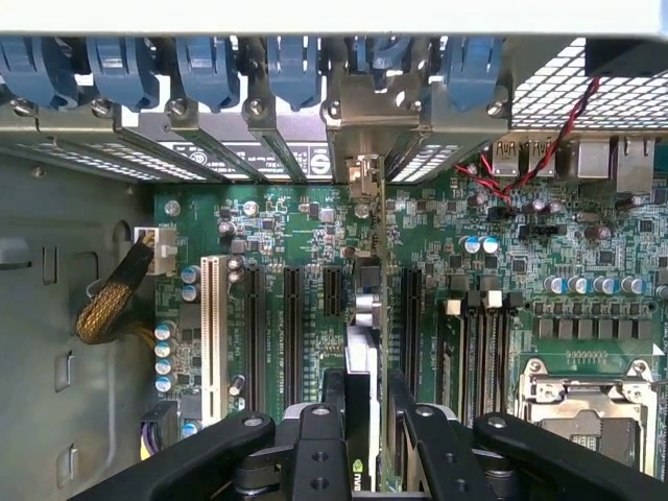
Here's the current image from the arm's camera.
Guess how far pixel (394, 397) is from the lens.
13.2 cm.
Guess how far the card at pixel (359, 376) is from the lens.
14.3 cm.
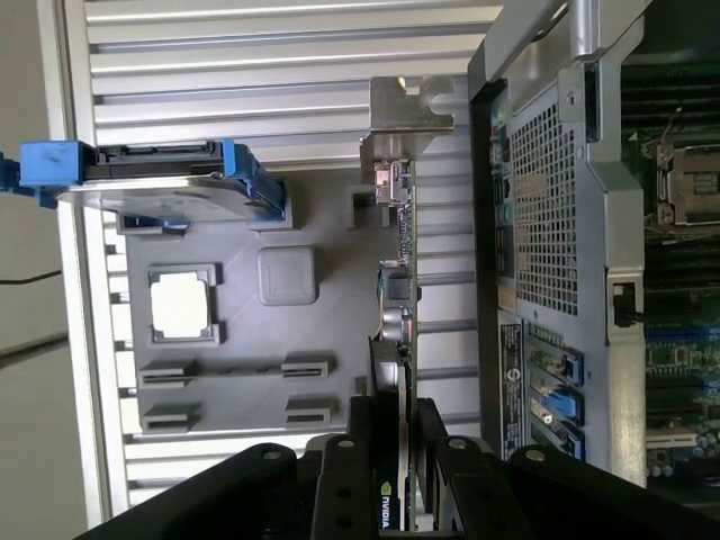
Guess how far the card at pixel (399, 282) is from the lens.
16.8 cm.
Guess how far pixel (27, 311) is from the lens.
119.2 cm.
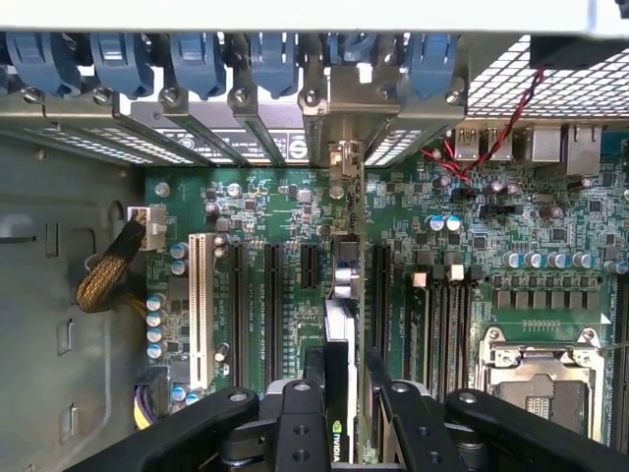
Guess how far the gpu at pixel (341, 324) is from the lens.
14.5 cm.
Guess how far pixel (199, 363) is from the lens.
21.3 cm.
